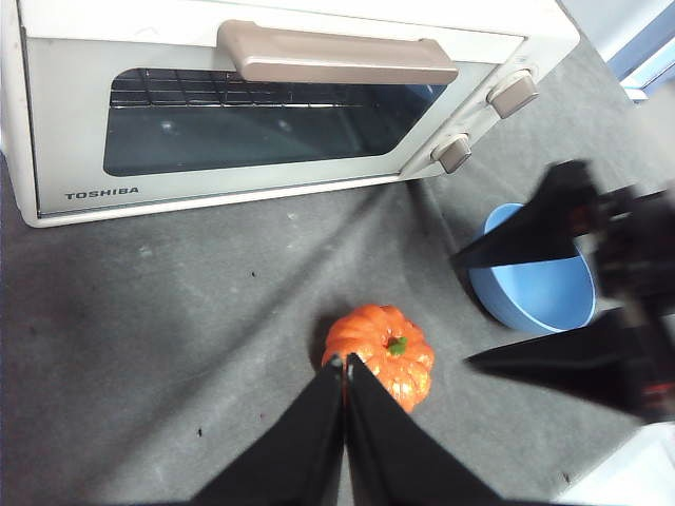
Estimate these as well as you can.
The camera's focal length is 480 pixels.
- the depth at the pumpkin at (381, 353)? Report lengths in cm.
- Around 34.5 cm.
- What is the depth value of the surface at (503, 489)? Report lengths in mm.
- Around 395 mm.
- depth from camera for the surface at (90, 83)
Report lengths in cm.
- Around 22.1 cm.
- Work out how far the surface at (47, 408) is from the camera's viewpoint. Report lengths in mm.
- Around 283 mm.
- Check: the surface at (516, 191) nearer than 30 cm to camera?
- No.
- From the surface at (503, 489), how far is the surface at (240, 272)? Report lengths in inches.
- Around 10.9 in.
